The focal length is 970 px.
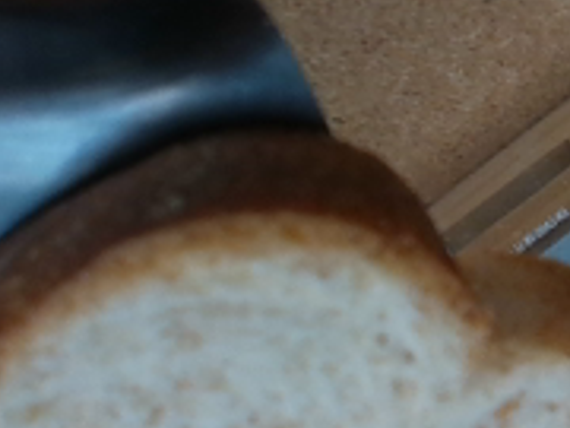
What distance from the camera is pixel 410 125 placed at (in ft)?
0.920

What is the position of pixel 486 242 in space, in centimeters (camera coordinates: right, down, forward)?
(5.5, 0.8, 27.4)

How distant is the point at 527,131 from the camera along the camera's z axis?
29.2 centimetres

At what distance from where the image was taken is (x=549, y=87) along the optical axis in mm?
288

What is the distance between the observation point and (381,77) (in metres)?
0.271

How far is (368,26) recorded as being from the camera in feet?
0.862

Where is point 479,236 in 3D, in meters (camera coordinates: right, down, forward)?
(0.054, 0.006, 0.276)

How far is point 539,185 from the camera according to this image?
0.275 metres

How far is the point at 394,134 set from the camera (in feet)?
0.919

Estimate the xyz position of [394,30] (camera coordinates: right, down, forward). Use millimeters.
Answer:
(29, -50, 265)

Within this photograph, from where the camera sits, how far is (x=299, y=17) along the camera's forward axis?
256 mm

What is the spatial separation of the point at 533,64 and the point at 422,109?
34mm

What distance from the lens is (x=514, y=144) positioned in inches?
11.44
